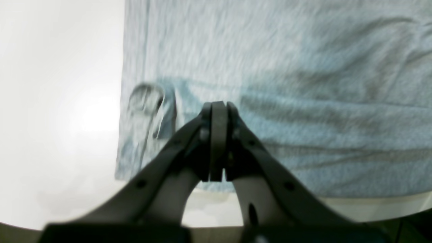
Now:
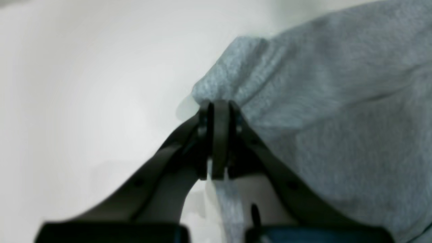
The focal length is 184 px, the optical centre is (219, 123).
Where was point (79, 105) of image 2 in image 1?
out of view
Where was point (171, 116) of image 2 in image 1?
out of view
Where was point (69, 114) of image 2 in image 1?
out of view
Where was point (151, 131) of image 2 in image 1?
out of view
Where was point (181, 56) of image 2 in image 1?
out of view
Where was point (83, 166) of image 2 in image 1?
out of view
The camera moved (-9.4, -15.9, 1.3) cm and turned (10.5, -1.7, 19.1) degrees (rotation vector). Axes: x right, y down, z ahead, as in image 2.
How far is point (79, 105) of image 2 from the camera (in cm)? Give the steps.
Match in image 1: out of view, so can't triangulate
Depth by eye ≈ 18.4 cm
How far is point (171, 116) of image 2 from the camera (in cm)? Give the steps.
Match in image 1: out of view, so can't triangulate
Depth by eye ≈ 18.5 cm
